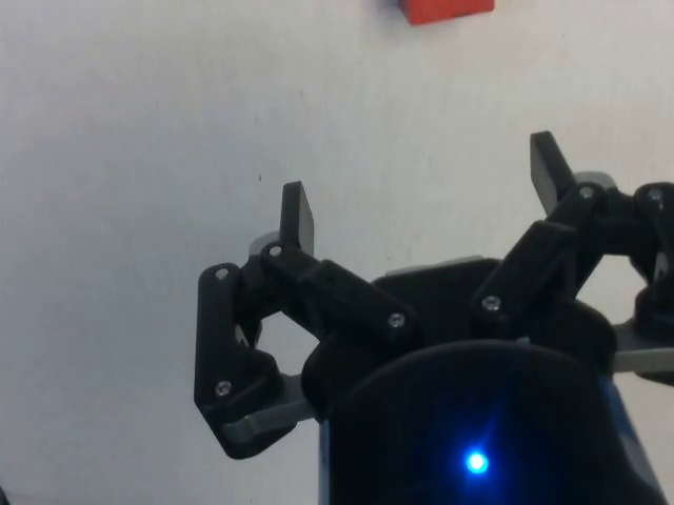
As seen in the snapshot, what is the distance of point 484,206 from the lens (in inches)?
19.64

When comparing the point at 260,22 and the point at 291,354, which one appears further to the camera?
the point at 291,354

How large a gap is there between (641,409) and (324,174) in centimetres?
41.1

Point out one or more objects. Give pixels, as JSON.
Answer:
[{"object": "red cube", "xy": [445, 9]}]

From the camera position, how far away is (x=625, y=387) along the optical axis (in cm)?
62.1

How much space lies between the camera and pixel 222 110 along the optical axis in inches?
17.32

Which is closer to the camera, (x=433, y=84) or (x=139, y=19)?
(x=139, y=19)

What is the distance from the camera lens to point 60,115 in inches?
17.03

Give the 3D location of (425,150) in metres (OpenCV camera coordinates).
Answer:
(0.064, -0.083, 0.469)

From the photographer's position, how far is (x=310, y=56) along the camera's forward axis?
0.425m

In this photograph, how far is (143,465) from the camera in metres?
0.627

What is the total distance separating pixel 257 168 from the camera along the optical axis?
465 mm

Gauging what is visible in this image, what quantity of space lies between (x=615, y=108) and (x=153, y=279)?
0.370m

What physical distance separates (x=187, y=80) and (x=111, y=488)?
425 millimetres

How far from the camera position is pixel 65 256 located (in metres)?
0.492

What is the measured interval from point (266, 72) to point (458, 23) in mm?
130

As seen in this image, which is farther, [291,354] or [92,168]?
[291,354]

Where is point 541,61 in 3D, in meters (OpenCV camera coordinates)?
(0.138, -0.138, 0.440)
